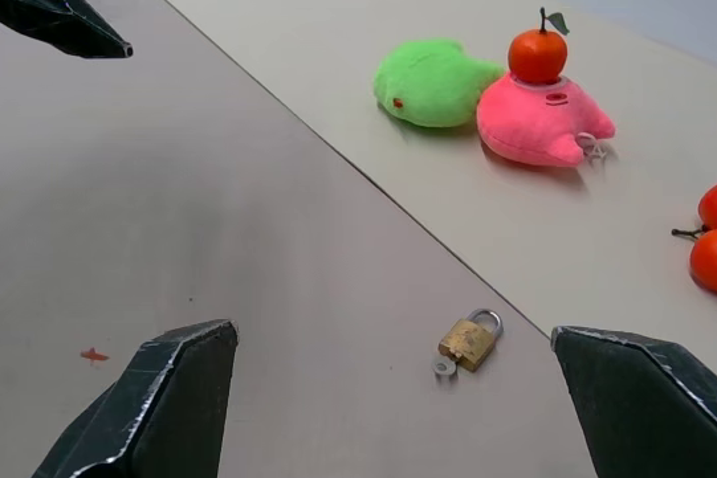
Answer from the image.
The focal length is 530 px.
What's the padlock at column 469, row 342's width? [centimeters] 2.3 cm.
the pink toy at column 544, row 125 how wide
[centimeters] 5.7 cm.
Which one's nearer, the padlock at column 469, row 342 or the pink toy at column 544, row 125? The padlock.
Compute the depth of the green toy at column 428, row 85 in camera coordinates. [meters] 0.393 m.
